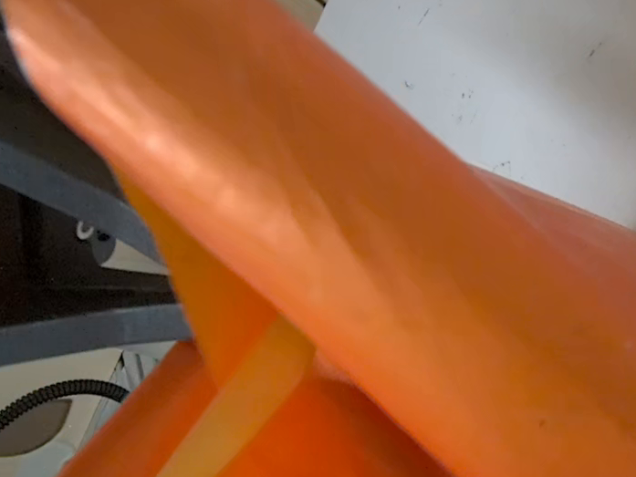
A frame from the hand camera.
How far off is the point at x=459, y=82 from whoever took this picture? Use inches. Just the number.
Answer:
14.3
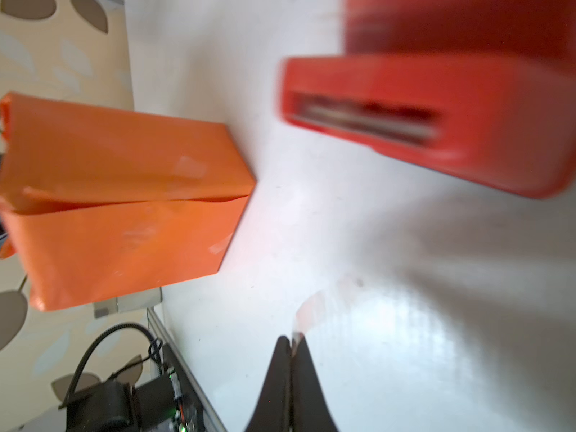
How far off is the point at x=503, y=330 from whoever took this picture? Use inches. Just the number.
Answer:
3.2
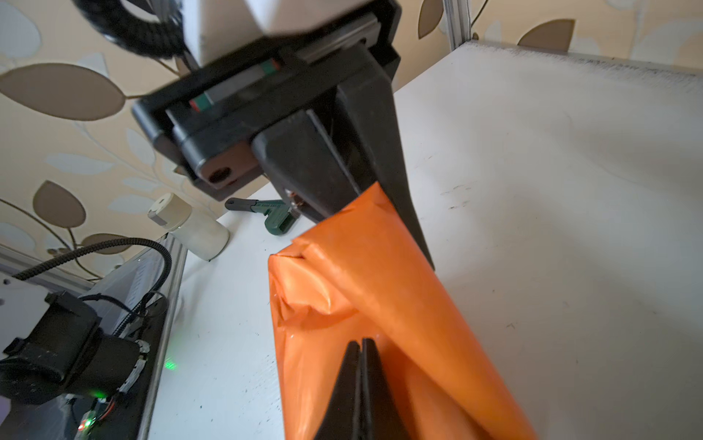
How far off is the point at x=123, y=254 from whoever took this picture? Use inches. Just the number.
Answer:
22.8
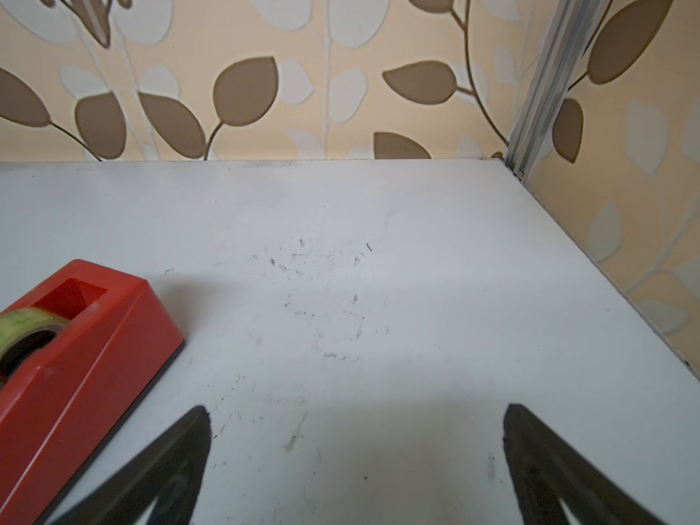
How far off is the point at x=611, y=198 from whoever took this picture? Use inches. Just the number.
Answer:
13.3
